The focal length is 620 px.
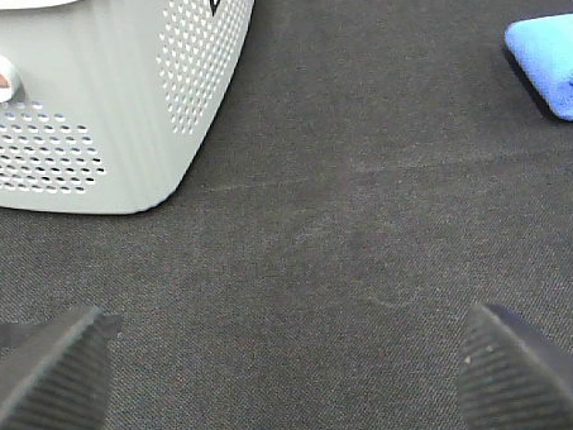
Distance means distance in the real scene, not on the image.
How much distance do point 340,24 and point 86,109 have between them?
0.294m

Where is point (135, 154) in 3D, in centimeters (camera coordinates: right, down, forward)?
(-9.6, -3.8, 39.6)

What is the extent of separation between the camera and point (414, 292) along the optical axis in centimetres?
40.0

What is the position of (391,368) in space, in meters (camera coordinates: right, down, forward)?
(0.061, 0.089, 0.370)

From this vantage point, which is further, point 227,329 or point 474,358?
point 227,329

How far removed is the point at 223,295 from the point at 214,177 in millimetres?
101

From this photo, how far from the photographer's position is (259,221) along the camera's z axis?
17.24 inches

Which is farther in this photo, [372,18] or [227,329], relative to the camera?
[372,18]

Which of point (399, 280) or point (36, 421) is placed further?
point (399, 280)

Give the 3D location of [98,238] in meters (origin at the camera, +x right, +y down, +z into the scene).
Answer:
(-0.131, 0.016, 0.435)

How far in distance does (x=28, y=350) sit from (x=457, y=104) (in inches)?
17.92

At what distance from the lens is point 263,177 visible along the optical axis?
0.463 meters

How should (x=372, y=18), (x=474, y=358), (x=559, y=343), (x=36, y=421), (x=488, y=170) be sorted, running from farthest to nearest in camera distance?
1. (x=372, y=18)
2. (x=488, y=170)
3. (x=559, y=343)
4. (x=474, y=358)
5. (x=36, y=421)

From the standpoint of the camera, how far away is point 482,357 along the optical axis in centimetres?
11.1

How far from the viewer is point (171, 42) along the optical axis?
385 millimetres

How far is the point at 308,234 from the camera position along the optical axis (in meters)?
0.430

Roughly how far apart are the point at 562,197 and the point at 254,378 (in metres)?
0.249

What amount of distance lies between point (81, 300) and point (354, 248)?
0.181 metres

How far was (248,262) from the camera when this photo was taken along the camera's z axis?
41.8 cm

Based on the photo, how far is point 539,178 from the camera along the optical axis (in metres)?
0.453

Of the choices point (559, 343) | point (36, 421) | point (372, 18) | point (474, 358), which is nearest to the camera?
point (36, 421)

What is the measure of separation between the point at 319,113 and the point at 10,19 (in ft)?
0.829

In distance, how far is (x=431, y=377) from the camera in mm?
366
